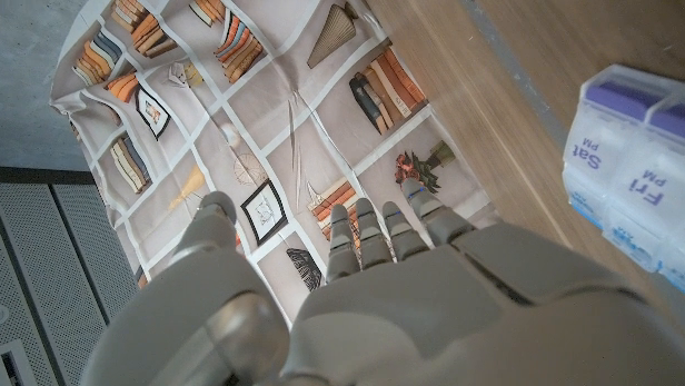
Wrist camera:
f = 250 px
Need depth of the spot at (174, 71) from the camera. 61.1 centimetres, roughly.
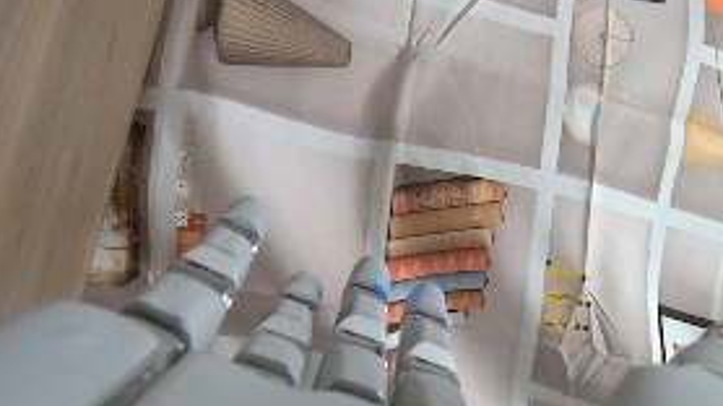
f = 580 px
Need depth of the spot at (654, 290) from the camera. 55.9 centimetres, roughly.
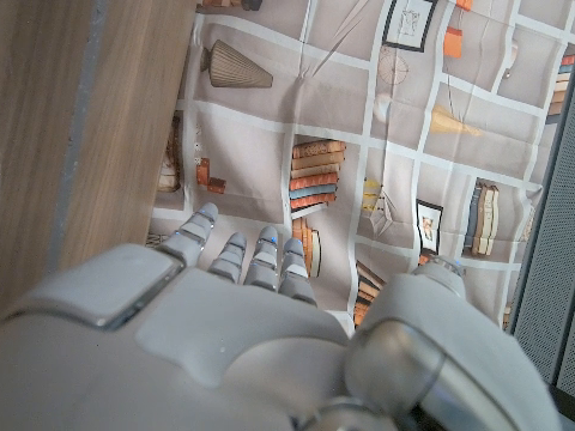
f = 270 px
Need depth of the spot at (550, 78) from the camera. 64.3 centimetres, roughly.
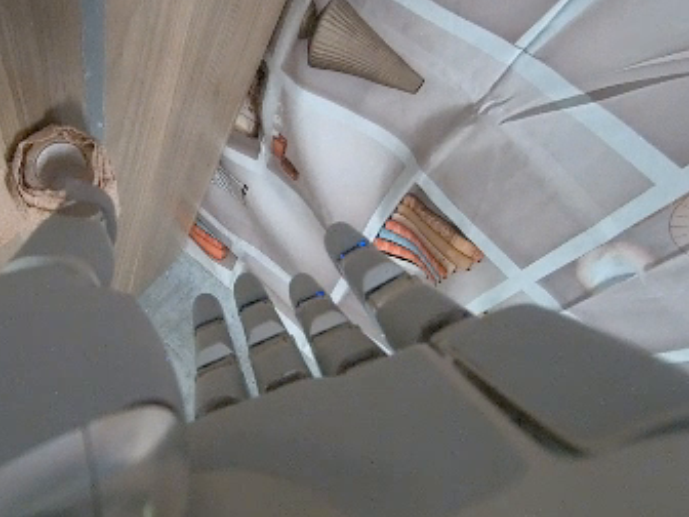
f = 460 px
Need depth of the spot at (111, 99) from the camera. 31.3 centimetres, roughly.
